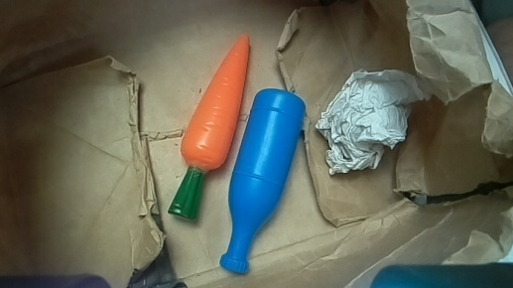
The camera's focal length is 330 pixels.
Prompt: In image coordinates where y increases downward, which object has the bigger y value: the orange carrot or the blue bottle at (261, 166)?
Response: The blue bottle

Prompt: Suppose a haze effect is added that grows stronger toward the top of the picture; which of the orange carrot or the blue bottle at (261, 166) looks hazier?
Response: The orange carrot

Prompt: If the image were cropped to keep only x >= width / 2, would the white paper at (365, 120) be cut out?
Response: No

